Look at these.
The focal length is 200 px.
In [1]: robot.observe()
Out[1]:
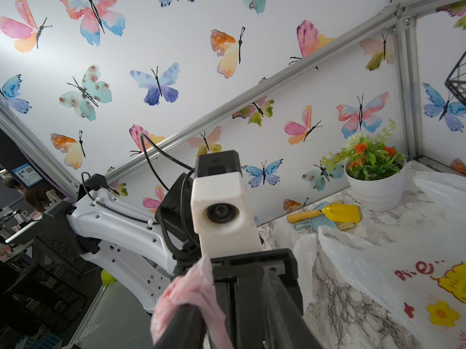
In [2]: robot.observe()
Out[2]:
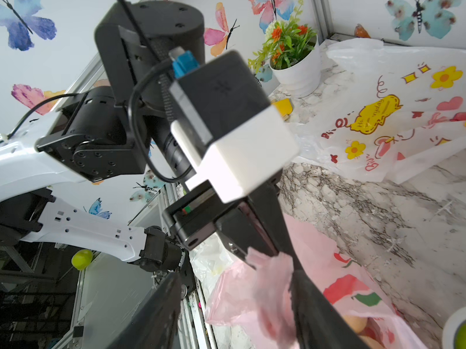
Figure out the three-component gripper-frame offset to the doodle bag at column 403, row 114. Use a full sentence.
The displacement from the fingertips to the doodle bag at column 403, row 114 in the end-effector frame is 28.8 centimeters right, 2.3 centimeters up and 27.5 centimeters forward.
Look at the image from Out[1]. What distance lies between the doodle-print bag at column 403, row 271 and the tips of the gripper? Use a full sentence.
The doodle-print bag at column 403, row 271 is located 40.9 centimeters from the end effector's fingertips.
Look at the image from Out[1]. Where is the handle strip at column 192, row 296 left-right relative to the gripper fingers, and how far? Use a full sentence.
Measured left/right from the fingertips, the handle strip at column 192, row 296 sits 1.6 centimeters left.
